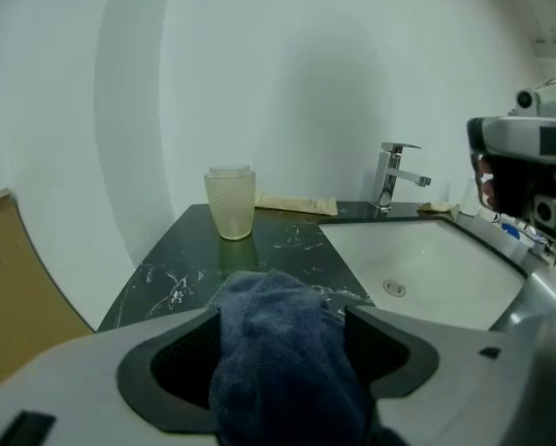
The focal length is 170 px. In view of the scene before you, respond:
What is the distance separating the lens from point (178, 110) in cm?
31.2

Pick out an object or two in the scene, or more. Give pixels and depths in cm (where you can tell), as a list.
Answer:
- black marbled counter (186, 262): 20.4 cm
- dark blue terry cloth (285, 380)
- chrome faucet (395, 176): 35.3 cm

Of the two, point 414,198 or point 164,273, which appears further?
point 414,198

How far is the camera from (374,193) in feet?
1.39

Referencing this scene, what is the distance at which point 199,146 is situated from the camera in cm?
35.7

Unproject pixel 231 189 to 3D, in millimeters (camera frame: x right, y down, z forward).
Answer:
(-63, -45, 223)

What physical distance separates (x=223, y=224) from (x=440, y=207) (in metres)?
0.63

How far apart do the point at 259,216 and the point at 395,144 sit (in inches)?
14.11

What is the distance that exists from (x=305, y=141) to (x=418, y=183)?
0.27 meters

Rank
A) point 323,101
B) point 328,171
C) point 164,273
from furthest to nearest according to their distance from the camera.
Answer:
1. point 328,171
2. point 323,101
3. point 164,273

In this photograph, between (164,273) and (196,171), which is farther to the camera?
(196,171)

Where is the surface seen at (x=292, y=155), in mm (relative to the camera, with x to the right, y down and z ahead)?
(34, -167, 404)

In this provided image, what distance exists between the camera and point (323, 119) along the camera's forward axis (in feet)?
1.23

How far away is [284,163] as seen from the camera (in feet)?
1.34

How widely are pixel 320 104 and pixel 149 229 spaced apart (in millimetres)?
474

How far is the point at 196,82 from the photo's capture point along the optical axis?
0.29m

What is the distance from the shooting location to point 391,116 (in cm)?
38.9

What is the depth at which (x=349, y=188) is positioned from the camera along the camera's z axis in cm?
47.1
